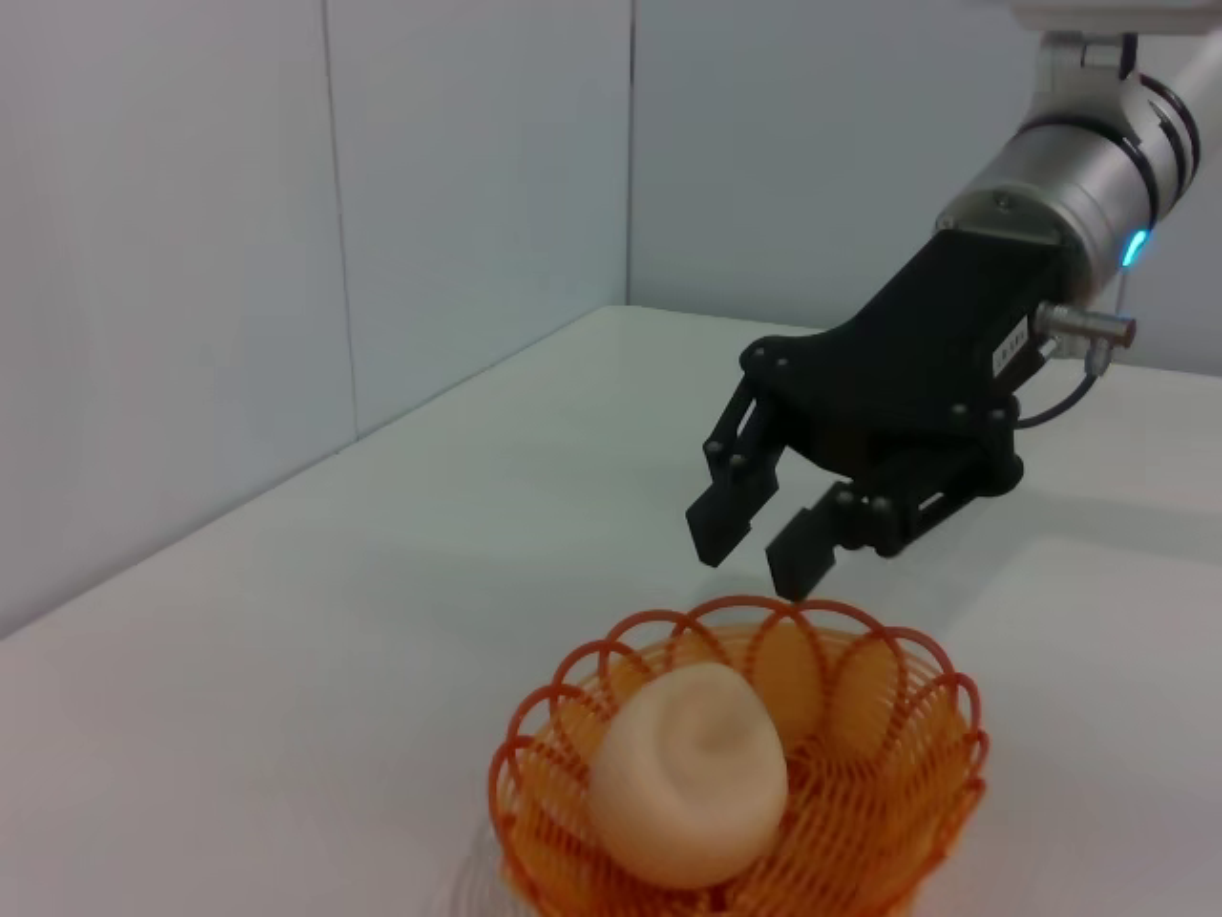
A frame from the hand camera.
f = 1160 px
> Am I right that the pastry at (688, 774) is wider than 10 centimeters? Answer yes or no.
no
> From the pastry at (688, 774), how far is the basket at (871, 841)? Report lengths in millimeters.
69 millimeters
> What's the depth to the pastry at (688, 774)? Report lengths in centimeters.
33.4 centimeters
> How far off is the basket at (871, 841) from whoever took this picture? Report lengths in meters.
0.360 meters
